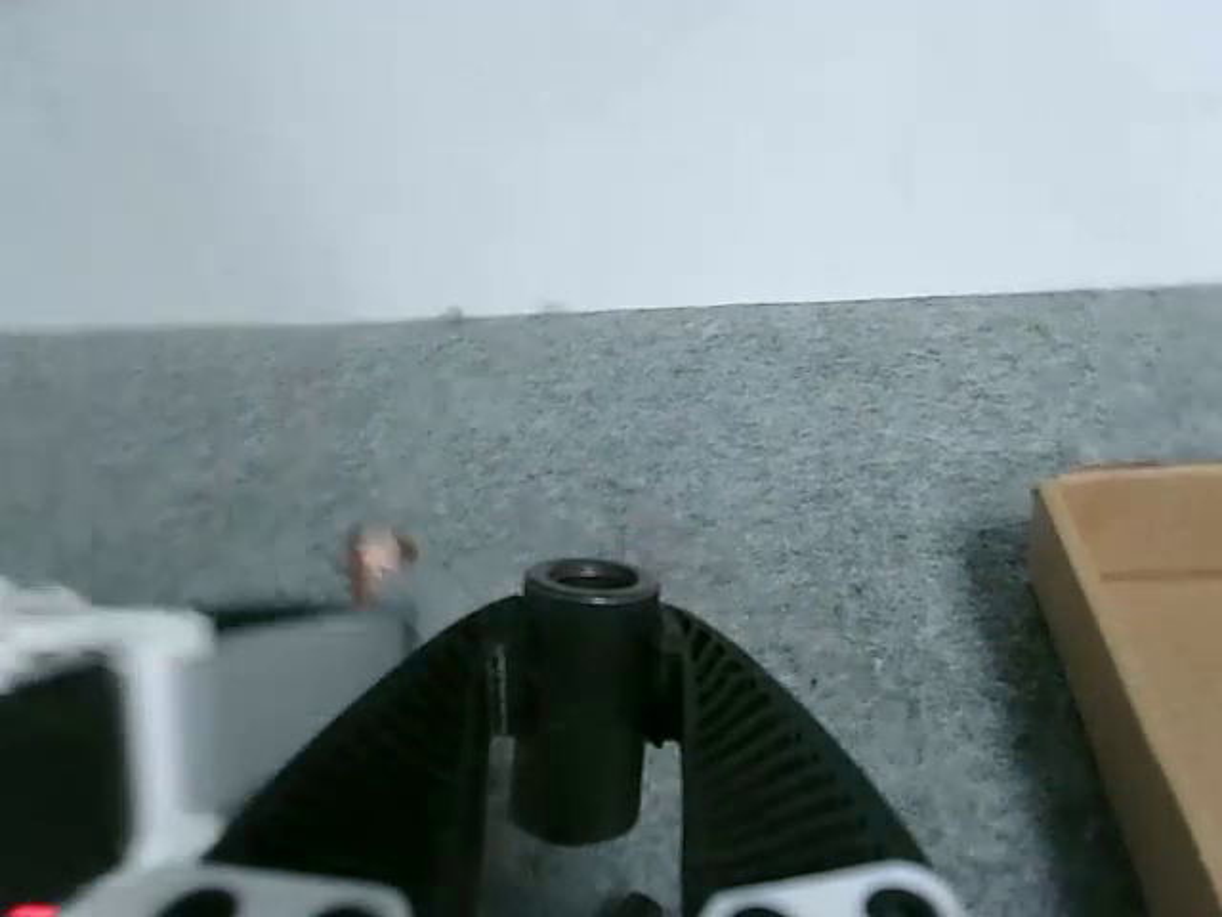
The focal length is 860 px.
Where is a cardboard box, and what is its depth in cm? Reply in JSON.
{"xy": [1127, 539], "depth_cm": 25.0}
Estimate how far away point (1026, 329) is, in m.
0.38
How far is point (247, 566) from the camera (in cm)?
33.1
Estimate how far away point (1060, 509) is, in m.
0.23
